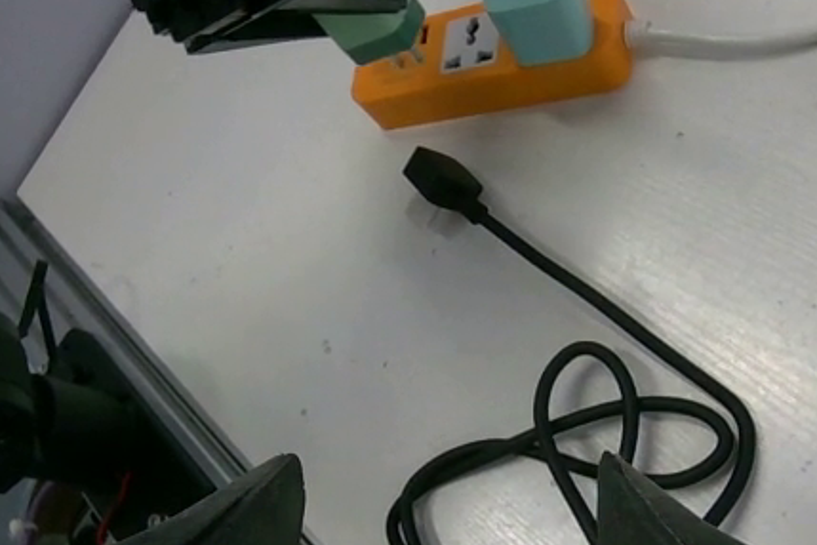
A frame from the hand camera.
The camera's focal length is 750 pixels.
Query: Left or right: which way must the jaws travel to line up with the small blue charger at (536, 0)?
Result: The lateral correction needed for the small blue charger at (536, 0) is to the right.
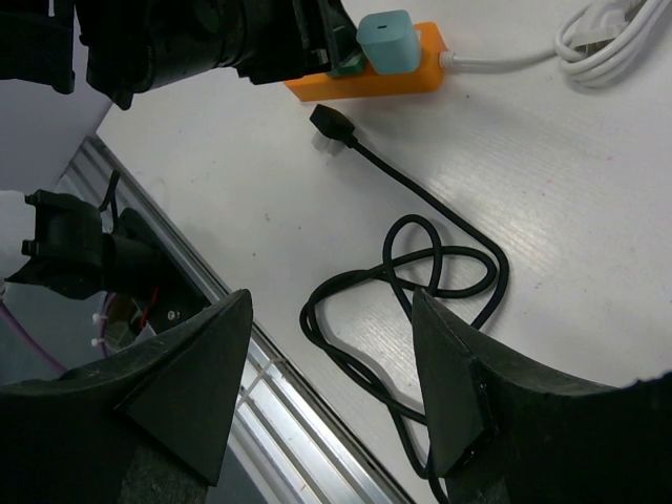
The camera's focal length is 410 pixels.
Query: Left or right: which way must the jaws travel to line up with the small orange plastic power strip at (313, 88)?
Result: The lateral correction needed for the small orange plastic power strip at (313, 88) is to the left.
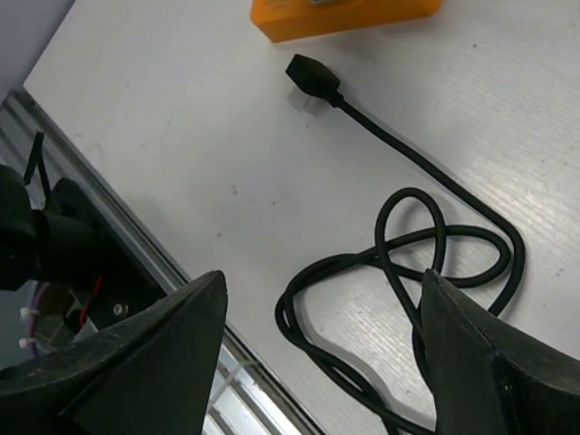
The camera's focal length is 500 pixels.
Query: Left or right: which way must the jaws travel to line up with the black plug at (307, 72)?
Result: The lateral correction needed for the black plug at (307, 72) is to the left.
